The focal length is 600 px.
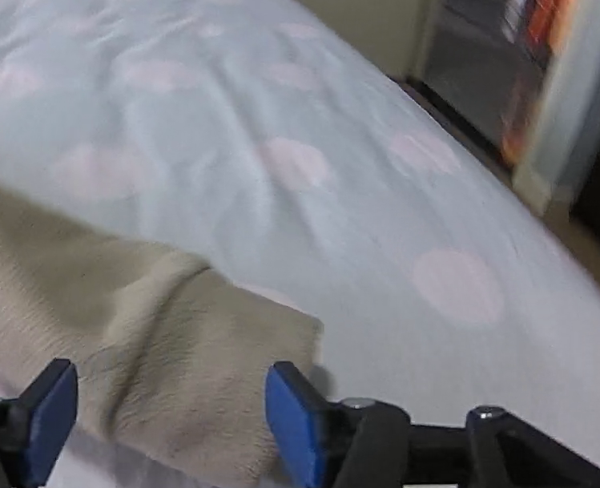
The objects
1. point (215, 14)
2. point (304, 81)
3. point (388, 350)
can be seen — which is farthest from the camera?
point (215, 14)

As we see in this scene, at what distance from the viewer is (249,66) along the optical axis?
0.614m

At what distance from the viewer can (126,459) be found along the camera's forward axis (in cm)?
22.6

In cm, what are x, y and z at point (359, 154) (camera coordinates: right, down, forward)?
(5.0, -7.4, 49.5)

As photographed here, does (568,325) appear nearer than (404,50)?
Yes

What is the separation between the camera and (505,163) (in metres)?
1.854

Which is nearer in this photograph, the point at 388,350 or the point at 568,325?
the point at 388,350

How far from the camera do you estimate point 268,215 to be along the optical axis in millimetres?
392

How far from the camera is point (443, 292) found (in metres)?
0.368

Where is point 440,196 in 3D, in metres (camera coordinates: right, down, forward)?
(0.113, -0.037, 0.471)

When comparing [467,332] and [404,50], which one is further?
[404,50]

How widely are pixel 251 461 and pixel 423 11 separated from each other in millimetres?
1958

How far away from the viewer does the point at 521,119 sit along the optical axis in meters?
2.204

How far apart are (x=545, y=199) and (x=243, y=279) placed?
1.452m

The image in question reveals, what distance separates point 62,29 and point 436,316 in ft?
1.718

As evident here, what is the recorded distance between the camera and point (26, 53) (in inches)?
21.25

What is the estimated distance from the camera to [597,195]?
1.487 meters

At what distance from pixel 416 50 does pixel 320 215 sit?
175.1 centimetres

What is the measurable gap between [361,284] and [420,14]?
178.2cm

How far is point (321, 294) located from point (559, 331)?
0.538 feet

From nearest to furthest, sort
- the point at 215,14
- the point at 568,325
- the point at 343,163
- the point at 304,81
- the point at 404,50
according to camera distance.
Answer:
the point at 568,325, the point at 343,163, the point at 304,81, the point at 215,14, the point at 404,50

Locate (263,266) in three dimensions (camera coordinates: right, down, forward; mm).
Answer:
(-21, 13, 348)

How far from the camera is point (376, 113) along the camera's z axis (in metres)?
0.581
